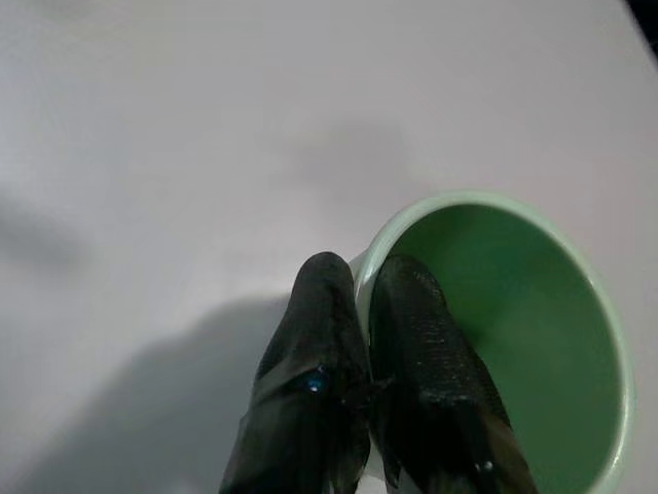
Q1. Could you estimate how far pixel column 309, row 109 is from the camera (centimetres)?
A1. About 21.0cm

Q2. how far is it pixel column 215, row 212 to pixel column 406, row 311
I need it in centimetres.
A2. About 12.0cm

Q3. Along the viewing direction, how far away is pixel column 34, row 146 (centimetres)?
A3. About 15.5cm

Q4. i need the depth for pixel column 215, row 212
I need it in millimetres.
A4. About 173mm

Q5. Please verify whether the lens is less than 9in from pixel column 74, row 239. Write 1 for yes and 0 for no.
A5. 1

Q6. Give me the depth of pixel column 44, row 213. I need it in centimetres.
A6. About 14.9cm

